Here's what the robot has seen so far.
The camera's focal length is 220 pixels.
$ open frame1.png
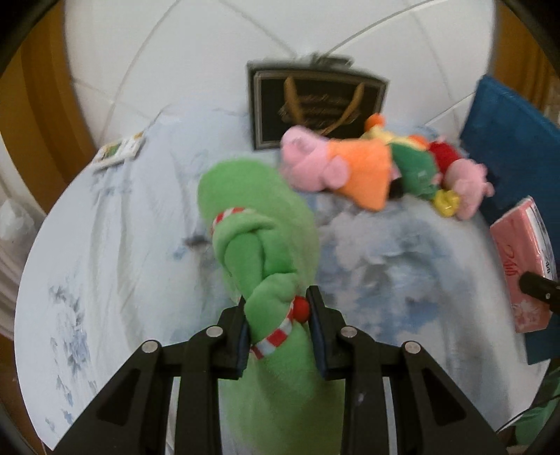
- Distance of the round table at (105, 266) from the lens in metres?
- 0.251 meters
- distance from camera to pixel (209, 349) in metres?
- 0.066 meters
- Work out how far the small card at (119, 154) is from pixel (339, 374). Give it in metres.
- 0.592 meters
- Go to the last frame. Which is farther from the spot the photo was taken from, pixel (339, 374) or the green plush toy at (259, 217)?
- the green plush toy at (259, 217)
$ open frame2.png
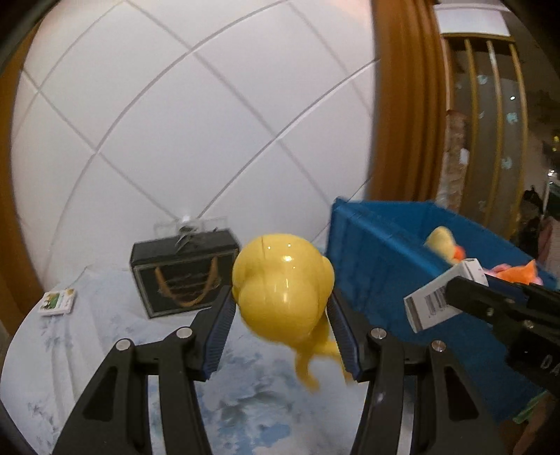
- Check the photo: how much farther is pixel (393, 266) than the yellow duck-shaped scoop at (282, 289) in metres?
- 0.238 meters
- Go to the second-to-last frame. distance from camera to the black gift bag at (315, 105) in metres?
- 0.350 meters
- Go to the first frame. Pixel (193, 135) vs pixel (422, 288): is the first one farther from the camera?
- yes
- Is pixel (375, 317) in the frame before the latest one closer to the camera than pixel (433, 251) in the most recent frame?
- yes
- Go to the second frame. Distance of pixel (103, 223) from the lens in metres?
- 0.544 meters
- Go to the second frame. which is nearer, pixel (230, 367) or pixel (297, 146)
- pixel (230, 367)
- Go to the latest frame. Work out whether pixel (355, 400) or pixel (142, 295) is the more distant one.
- pixel (142, 295)
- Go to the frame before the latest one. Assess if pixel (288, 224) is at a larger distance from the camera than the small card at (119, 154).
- no
